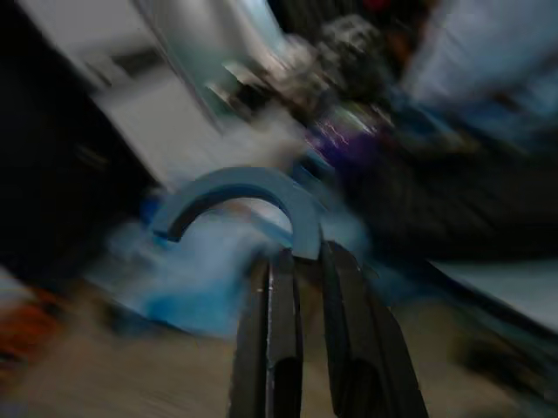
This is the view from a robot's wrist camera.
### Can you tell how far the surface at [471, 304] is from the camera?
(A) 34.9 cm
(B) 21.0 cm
(B)

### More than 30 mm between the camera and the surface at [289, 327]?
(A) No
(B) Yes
(B)

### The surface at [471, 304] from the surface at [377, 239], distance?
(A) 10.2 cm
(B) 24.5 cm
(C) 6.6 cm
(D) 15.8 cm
(C)

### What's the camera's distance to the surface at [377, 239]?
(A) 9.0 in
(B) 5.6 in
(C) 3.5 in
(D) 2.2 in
(A)

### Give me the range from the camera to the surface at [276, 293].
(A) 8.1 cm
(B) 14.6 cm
(A)

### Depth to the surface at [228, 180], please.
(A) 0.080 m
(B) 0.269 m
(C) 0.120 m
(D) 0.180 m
(C)

